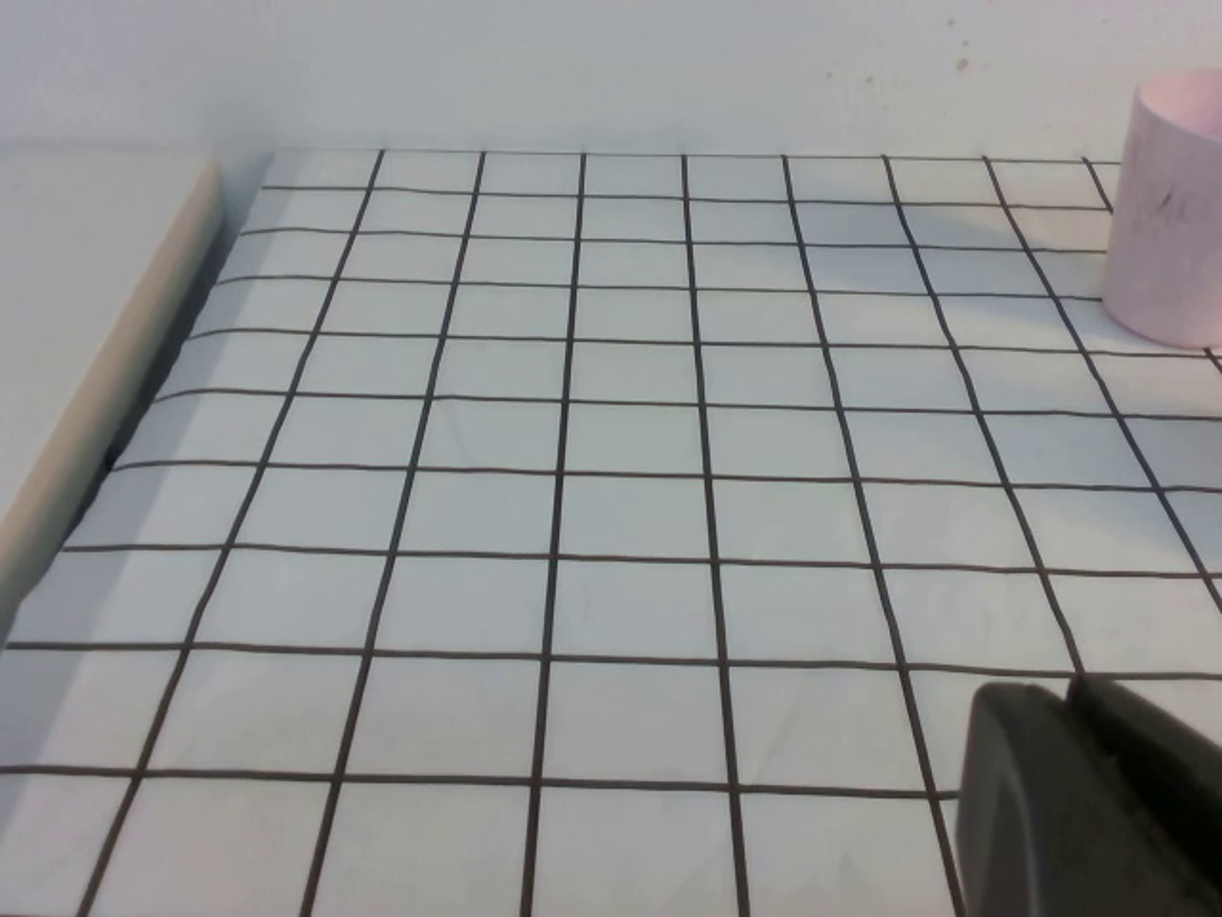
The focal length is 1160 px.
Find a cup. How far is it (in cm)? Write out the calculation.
Position in the image: (1169, 213)
Endpoints: (1161, 75), (1161, 344)
Apparent span = 344 − 75 = 269 px
Physical span ≈ 10.3 cm
Depth = focal length × physical span ÷ apparent span = 1160 × 10.3 ÷ 269 = 44.4 cm
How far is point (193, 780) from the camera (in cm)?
29.8
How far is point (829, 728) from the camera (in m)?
0.32
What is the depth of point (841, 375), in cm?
44.6
